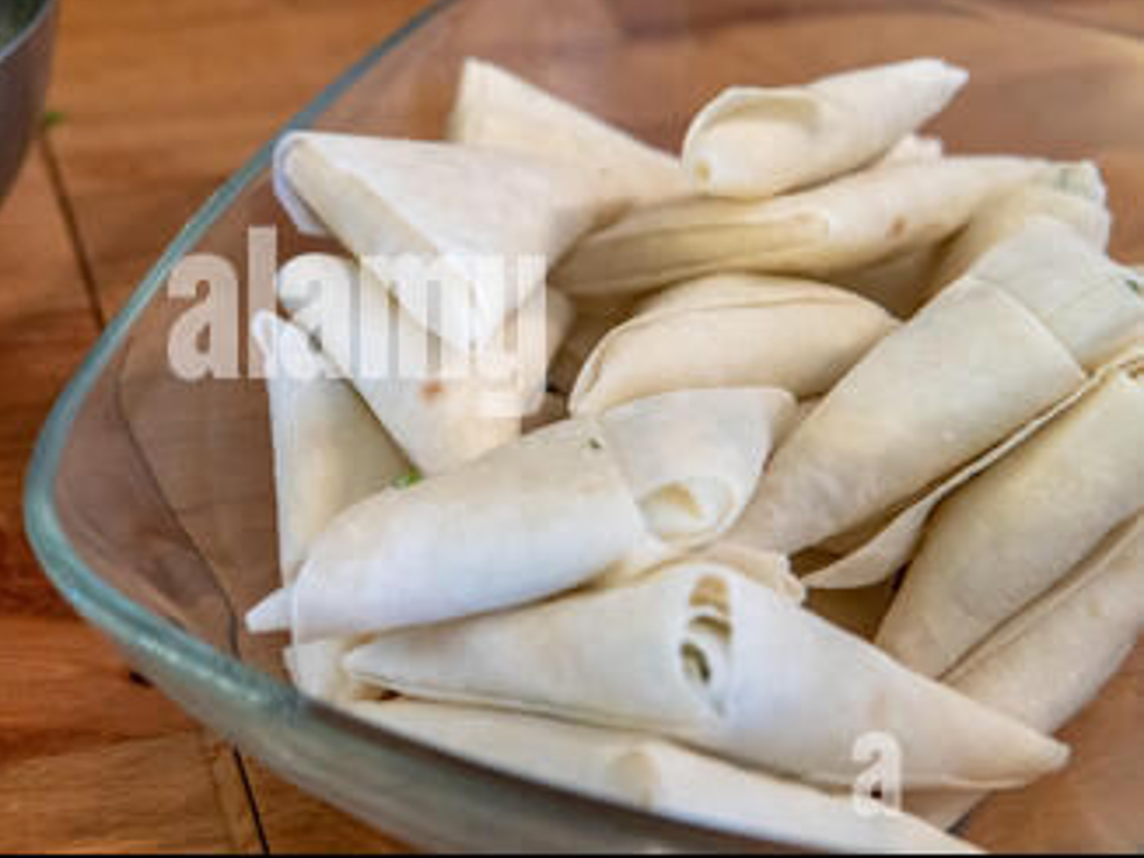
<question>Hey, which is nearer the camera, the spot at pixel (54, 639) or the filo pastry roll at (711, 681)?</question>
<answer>The filo pastry roll at (711, 681).</answer>
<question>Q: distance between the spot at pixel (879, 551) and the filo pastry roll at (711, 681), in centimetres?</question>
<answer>Estimated: 6.5 centimetres.</answer>
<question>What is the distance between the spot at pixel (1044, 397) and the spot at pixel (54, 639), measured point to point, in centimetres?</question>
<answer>That's roughly 19.7 centimetres.</answer>
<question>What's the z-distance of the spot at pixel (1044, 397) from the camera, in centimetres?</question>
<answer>Maybe 48.3 centimetres.</answer>
